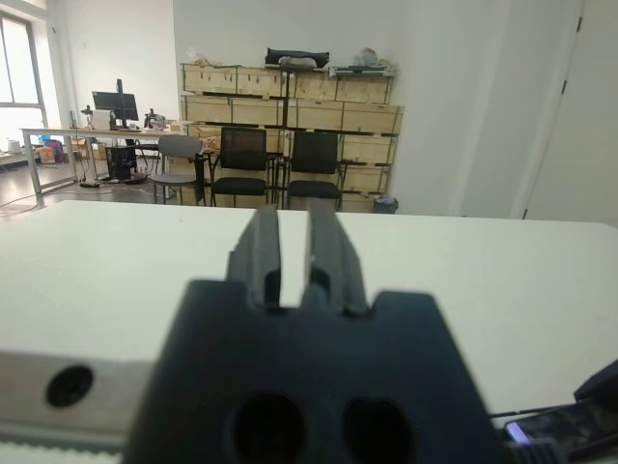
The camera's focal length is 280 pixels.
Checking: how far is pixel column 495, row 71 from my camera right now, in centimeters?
183.0 cm
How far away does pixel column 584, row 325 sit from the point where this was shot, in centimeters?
32.9 cm
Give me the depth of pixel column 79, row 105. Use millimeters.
3486 mm
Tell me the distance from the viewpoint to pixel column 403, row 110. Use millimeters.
2275 mm
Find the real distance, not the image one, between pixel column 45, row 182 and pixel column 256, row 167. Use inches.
90.2 in
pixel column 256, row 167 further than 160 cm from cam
Yes
